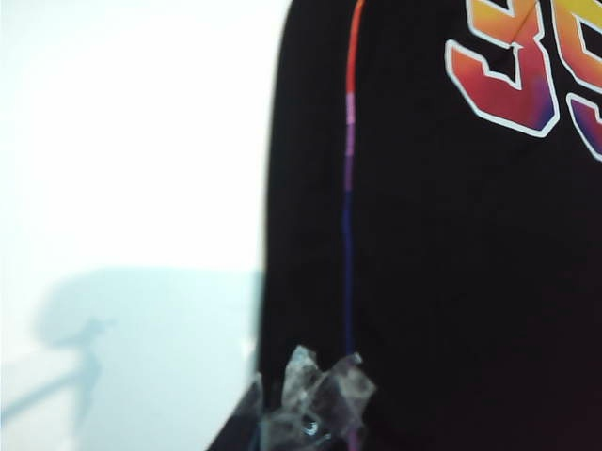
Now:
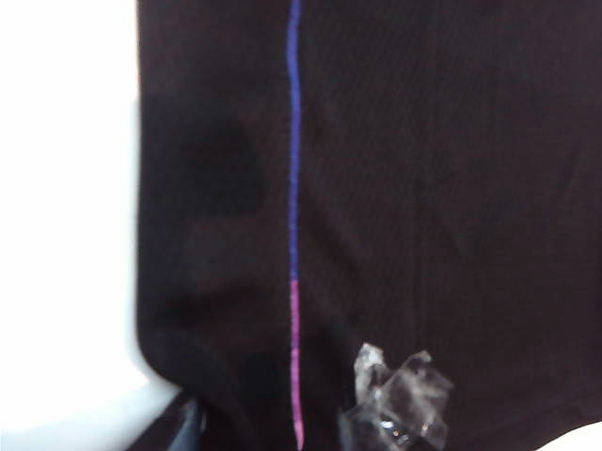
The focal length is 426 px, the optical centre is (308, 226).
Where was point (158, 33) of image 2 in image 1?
[270, 223]
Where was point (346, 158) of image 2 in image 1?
[372, 287]
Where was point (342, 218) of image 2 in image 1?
[370, 325]
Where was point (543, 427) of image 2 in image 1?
out of view
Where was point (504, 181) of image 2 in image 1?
[496, 308]
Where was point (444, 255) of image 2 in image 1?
[450, 359]
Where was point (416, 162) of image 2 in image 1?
[421, 291]
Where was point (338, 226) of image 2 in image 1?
[367, 330]
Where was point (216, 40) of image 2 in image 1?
[298, 225]
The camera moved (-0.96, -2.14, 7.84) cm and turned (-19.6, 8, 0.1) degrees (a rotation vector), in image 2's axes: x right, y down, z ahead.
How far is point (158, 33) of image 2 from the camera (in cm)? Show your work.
Match in image 1: (270, 223)
Lens distortion: small
Corrected for the turn = (270, 223) rotated by (19.6, -8, -0.1) degrees = (204, 69)
Shift in x = 204 - 158 = 46 px
Pixels from centre = 204 - 308 = -104 px
Depth = (focal length × move right - pixels from centre × move ahead) / shift = (426 × (-0.96) - (-104) × 7.84) / 46 = (-408.96 - (-815.36)) / 46 = 406.4 / 46 = 8.8 cm
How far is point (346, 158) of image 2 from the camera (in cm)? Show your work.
Match in image 1: (372, 287)
Lens distortion: small
Corrected for the turn = (372, 287) rotated by (19.6, -8, -0.1) degrees = (312, 140)
Shift in x = 312 - 346 = -34 px
Pixels from centre = 312 - 308 = 4 px
Depth = (focal length × move right - pixels from centre × move ahead) / shift = (426 × (-0.96) - 4 × 7.84) / (-34) = (-408.96 - 31.36) / (-34) = -440.32 / (-34) = 13.0 cm
